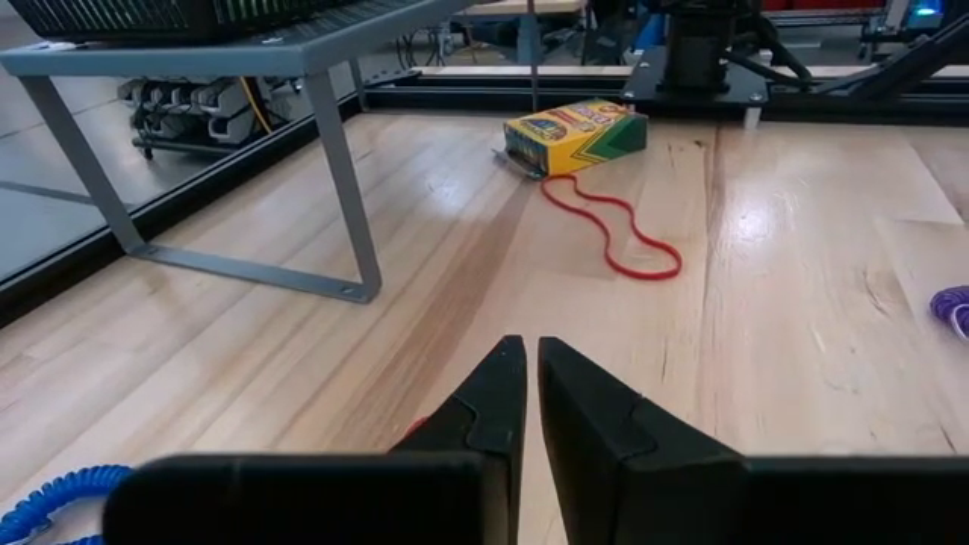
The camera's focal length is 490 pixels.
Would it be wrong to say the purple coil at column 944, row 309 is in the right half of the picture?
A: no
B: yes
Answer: A
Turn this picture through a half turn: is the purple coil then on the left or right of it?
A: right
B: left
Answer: B
